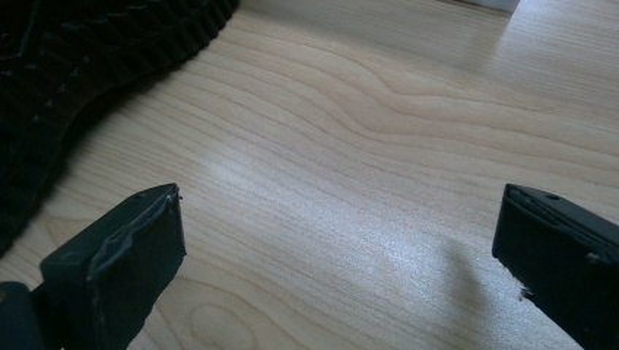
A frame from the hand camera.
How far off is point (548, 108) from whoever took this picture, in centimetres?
I'd say 13.6cm.
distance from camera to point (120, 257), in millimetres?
I'd estimate 60mm.
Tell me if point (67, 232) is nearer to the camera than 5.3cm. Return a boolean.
False
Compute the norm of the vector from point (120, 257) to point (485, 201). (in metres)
My estimate is 0.118m.
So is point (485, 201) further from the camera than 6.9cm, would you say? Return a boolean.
True
